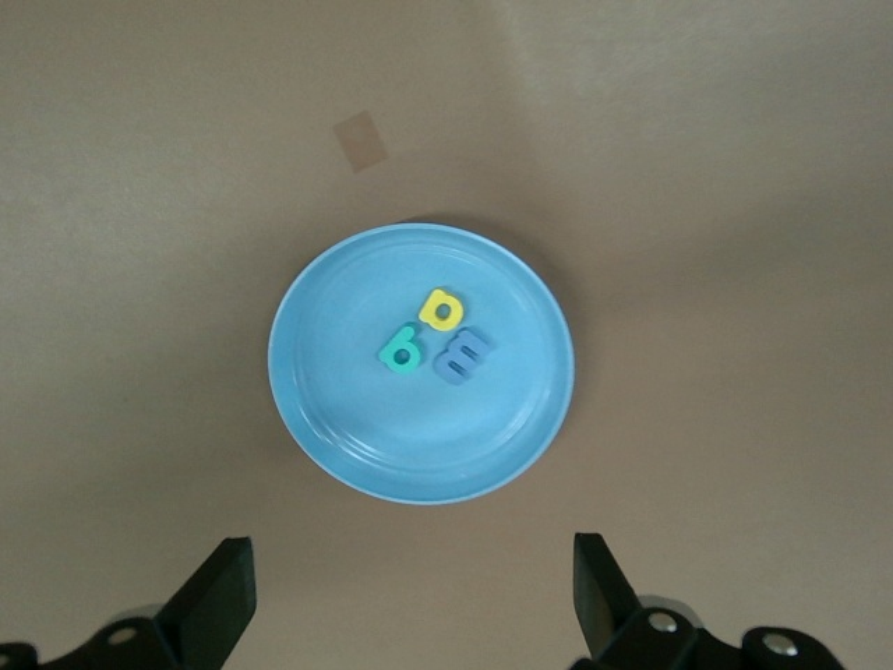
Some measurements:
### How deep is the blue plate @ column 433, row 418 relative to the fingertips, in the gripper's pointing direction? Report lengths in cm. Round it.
22 cm

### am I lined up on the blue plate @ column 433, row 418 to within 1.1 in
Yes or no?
yes

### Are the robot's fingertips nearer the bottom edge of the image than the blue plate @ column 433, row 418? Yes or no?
yes

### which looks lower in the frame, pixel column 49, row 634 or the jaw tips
pixel column 49, row 634

